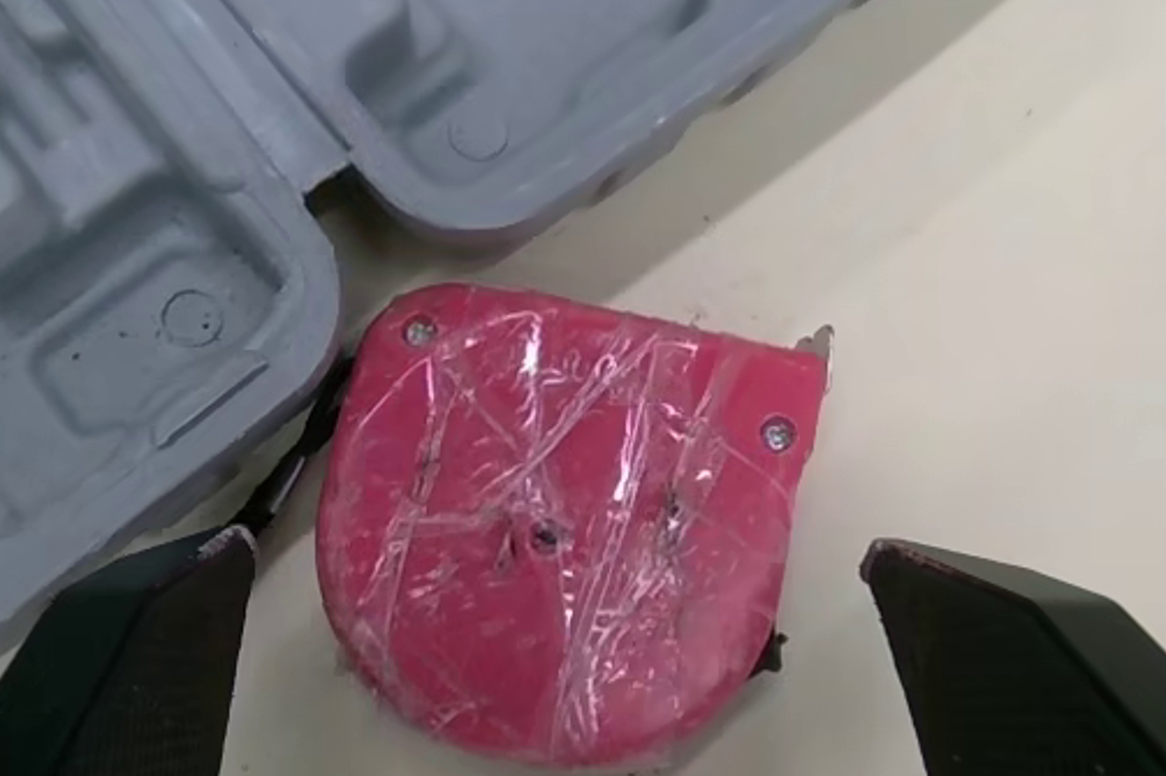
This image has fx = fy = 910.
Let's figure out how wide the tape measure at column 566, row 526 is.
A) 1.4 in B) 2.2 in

B

